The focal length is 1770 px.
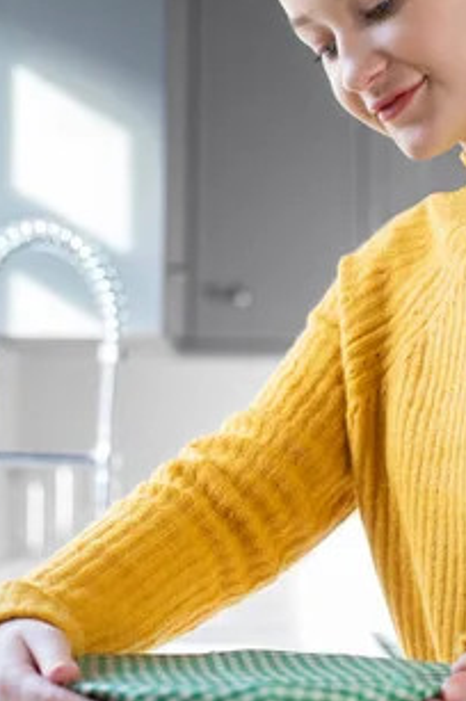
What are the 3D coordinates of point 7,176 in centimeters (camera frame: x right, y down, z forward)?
(-38, -29, 300)

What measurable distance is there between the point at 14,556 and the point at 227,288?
2.25 ft

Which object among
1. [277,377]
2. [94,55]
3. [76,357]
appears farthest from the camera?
[76,357]

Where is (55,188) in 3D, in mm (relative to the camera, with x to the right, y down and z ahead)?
(-300, -275, 2991)

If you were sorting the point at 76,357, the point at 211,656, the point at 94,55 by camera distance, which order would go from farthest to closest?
the point at 76,357, the point at 94,55, the point at 211,656

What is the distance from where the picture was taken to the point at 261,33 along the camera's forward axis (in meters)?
3.49

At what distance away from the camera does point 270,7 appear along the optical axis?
11.4ft

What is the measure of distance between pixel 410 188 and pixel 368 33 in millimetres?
2450

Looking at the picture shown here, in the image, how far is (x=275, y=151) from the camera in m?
3.46

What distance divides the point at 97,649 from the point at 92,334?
2.00 meters

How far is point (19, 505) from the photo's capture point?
3.55 metres

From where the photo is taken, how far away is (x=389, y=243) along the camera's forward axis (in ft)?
3.82

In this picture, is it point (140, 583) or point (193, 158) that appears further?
point (193, 158)

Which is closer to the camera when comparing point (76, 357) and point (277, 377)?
point (277, 377)

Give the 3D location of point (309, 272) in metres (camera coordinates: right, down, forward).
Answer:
(0.15, -0.15, 3.42)

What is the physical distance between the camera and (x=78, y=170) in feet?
9.81

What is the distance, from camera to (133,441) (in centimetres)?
365

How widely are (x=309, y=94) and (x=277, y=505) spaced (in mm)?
2469

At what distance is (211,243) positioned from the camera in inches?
135

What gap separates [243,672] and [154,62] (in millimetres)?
2208

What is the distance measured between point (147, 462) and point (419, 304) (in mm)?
2581

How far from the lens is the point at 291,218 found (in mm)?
3450

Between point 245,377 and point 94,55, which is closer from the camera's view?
point 94,55
